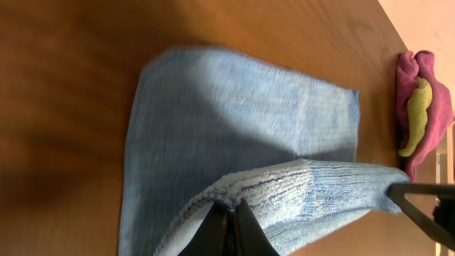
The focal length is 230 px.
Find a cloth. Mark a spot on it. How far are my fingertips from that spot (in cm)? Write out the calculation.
Where the fingertips would meet: pixel (226, 210), depth ≈ 9.5 cm
Cloth: pixel (419, 102), depth ≈ 43.0 cm
Ahead = object depth - fingertip depth = 43.0 - 9.5 = 33.5 cm
Right of the fingertips ≈ 36.0 cm
Down from the fingertips ≈ -8.4 cm
Straight-line distance = √(ahead² + right² + down²) = √(33.5² + 36.0² + (-8.4)²) = 49.9 cm
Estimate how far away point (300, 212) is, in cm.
18.2
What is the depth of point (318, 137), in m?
0.256
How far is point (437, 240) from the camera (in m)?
0.228
